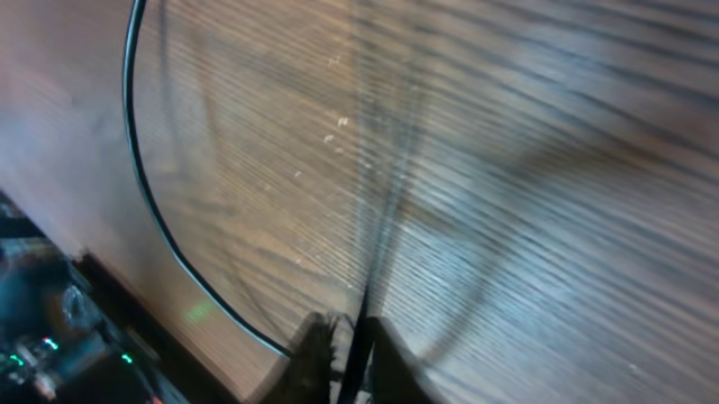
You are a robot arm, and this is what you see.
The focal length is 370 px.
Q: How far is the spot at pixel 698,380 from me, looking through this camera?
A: Approx. 10.5 cm
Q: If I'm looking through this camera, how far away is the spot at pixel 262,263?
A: Approx. 21.4 cm
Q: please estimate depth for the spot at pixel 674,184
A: Approx. 9.2 cm
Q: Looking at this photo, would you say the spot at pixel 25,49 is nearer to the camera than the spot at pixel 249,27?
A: No
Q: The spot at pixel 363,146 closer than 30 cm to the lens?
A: Yes
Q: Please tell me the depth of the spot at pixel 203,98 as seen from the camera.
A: Approx. 18.8 cm
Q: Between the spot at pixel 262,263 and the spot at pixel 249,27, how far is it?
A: Approx. 12.6 cm
